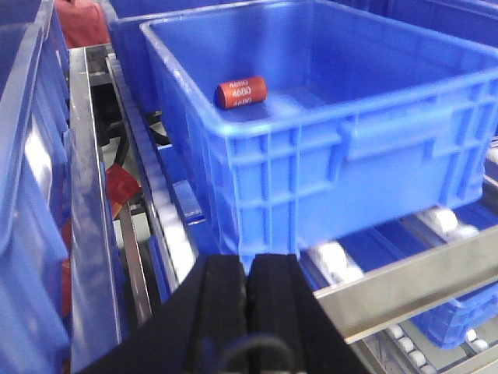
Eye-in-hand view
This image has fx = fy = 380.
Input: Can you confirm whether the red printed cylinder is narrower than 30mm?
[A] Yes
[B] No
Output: B
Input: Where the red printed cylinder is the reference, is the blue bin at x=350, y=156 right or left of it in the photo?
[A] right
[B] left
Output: A
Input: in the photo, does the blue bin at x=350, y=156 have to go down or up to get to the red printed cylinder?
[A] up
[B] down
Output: A
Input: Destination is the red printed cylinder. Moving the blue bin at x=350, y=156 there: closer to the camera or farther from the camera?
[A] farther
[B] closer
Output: A
